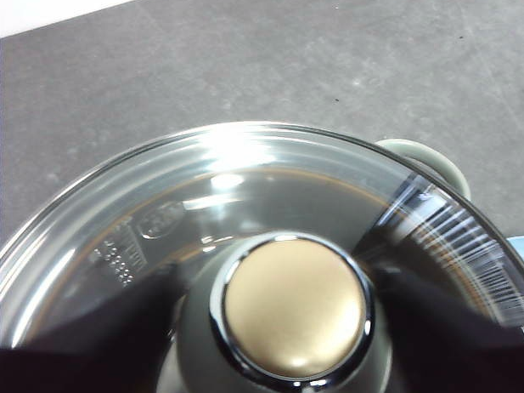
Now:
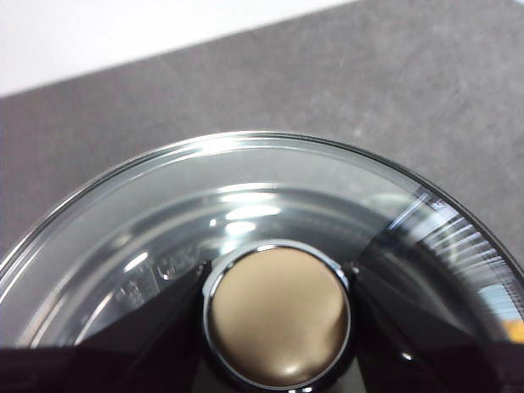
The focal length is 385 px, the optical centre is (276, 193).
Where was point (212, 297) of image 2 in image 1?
moved
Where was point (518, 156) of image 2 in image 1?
out of view
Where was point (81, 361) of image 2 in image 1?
on the gripper
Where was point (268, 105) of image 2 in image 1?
[259, 54]
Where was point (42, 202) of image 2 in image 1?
[14, 164]
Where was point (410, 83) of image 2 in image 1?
[412, 28]
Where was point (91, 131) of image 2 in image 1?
[64, 86]
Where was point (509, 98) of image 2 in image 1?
[517, 43]
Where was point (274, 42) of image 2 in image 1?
out of view
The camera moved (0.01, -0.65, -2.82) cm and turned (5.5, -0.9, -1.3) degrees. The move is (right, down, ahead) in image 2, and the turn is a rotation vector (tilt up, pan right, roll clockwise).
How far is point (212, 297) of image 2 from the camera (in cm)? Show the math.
In image 1: it moved, so can't triangulate
Depth: about 10.3 cm
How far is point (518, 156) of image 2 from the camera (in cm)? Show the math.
In image 1: out of view, so can't triangulate
Depth: about 48.8 cm
